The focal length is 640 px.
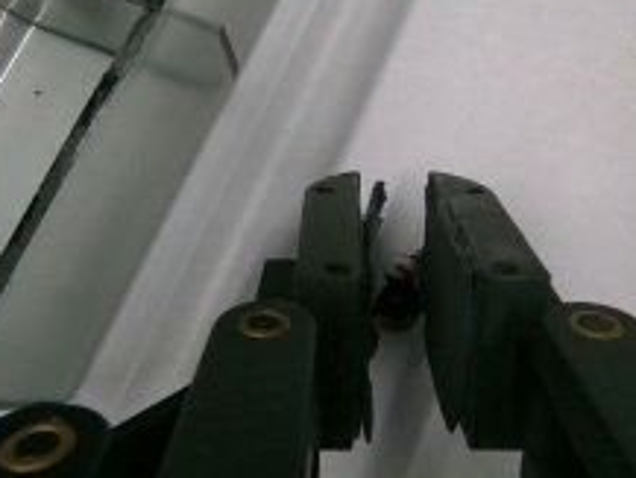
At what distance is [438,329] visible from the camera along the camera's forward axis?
0.088m

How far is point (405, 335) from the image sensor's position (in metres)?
0.097

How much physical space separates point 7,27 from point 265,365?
10.4 centimetres

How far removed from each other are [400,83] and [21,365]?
8.1cm

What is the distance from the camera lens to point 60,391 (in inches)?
4.04

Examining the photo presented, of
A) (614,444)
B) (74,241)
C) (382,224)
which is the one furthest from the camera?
(382,224)

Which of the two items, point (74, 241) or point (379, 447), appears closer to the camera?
point (74, 241)

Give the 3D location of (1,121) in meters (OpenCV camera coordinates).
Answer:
(-0.062, -0.023, 0.127)

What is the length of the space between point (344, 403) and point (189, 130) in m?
0.055

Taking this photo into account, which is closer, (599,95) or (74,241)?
(74,241)

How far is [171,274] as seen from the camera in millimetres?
117

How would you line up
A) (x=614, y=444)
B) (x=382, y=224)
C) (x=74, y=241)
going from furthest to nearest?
1. (x=382, y=224)
2. (x=74, y=241)
3. (x=614, y=444)

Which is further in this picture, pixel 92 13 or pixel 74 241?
pixel 92 13

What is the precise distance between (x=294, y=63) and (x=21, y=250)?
70 millimetres

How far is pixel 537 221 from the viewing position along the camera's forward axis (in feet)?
0.371

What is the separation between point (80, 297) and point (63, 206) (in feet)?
0.071

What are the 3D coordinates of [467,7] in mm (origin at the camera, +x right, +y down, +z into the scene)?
(30, -46, 125)

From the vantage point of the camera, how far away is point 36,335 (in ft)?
0.277

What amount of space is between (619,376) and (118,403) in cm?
8.2

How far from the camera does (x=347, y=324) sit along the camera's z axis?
0.252 ft

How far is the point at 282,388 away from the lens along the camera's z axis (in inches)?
2.51

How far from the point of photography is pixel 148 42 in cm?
7.9

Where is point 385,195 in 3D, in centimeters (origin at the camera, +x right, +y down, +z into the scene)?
(1.2, -0.8, 11.6)
